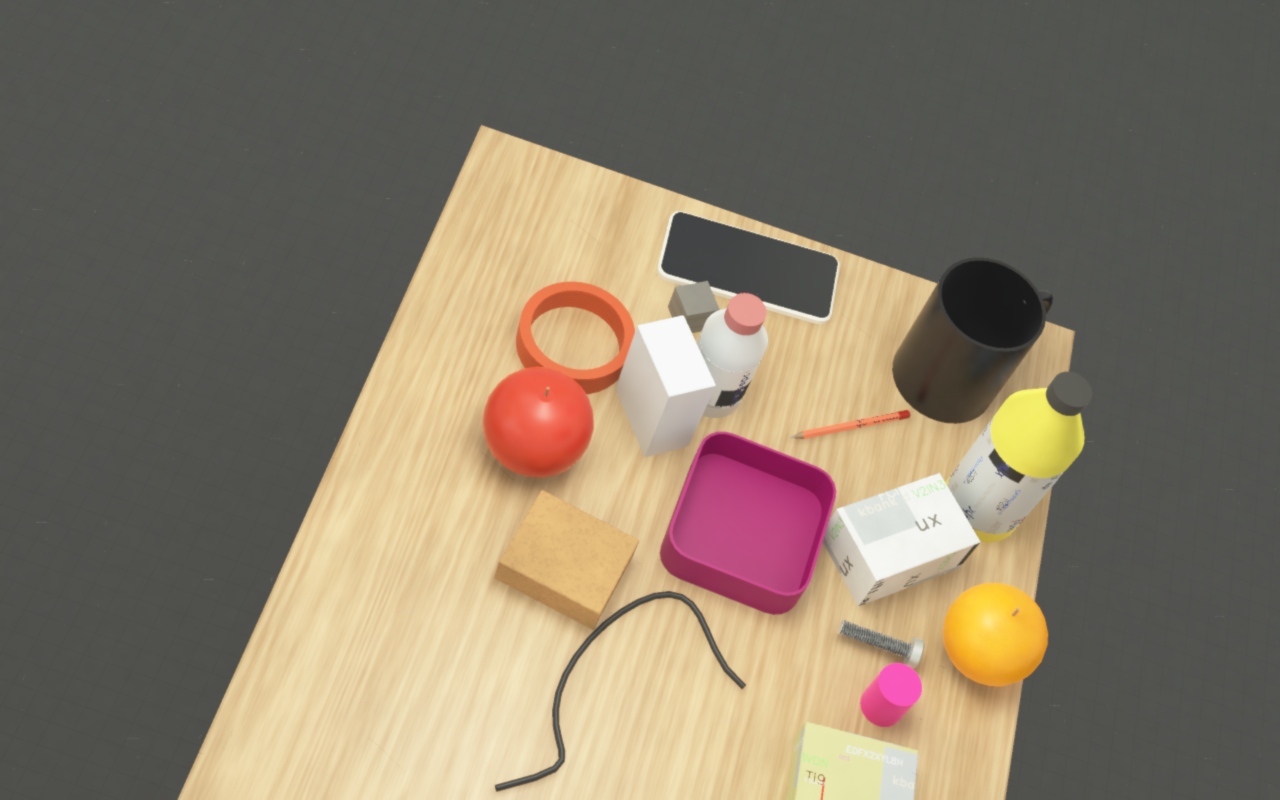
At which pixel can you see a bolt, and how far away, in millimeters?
(885,642), 1227 millimeters

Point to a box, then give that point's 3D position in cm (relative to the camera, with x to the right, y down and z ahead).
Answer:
[566,559], at (-5.4, 11.6, 119.7)

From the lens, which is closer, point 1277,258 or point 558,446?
point 558,446

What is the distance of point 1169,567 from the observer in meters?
2.419

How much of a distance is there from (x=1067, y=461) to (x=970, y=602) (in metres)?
0.126

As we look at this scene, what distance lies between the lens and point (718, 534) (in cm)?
126.3

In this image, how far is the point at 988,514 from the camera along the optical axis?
1276mm

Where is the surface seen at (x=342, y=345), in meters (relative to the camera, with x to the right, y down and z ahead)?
(-0.424, -0.078, 2.338)

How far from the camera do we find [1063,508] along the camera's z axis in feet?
7.995

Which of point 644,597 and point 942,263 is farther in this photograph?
point 942,263

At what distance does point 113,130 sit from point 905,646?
1.679 metres

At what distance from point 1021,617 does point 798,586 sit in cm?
16.7

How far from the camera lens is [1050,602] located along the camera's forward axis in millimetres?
2347

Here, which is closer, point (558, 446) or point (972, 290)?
point (558, 446)

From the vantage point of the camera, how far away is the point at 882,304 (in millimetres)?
1417

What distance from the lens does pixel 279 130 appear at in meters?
2.516

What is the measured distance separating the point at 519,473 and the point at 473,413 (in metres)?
0.076

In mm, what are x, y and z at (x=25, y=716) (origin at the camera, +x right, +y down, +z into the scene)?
(-740, 381, 1978)

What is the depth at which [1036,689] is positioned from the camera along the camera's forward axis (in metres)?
2.269
